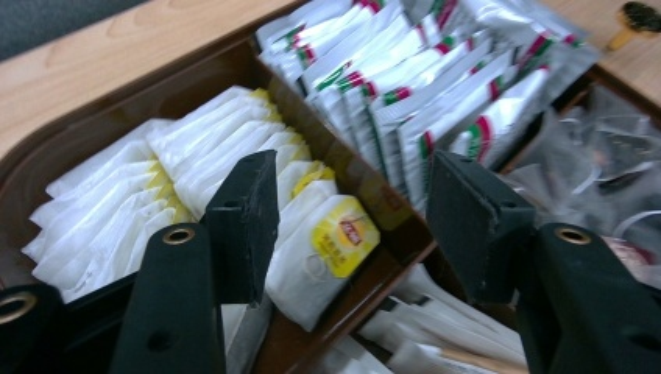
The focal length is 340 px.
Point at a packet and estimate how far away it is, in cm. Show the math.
Position in the image: (334, 240)
Endpoints: (280, 309), (360, 205)
Span in the image = √((360 − 280)² + (309 − 205)²) = 131 px
True span ≈ 5.9 cm
Depth = focal length × true span ÷ span in the image = 340 × 5.9 ÷ 131 = 15.3 cm
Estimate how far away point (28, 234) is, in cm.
12.5
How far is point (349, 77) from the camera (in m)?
0.158
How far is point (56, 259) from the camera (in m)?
0.125
